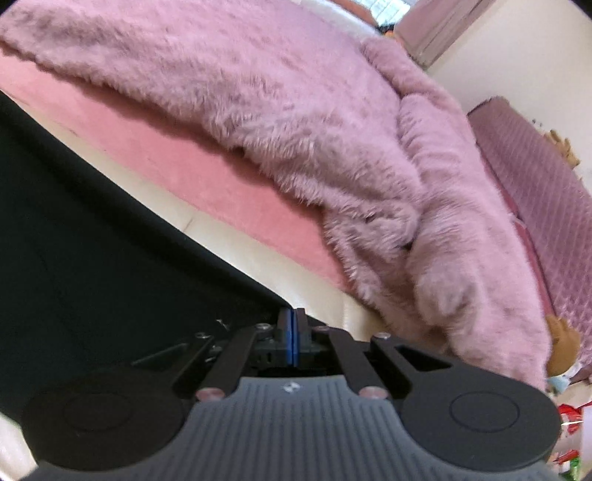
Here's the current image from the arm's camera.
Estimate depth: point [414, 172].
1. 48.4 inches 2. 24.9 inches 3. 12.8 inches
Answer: 3
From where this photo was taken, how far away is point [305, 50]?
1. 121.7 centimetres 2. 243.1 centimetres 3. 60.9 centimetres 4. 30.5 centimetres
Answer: 3
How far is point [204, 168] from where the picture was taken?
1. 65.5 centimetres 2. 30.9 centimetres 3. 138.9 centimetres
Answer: 2
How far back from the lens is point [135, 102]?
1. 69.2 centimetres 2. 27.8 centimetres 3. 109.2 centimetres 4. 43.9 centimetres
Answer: 2
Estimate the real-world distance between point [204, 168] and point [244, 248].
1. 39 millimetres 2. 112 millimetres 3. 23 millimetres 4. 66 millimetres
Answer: 2
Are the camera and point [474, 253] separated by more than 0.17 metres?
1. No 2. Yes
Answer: 2
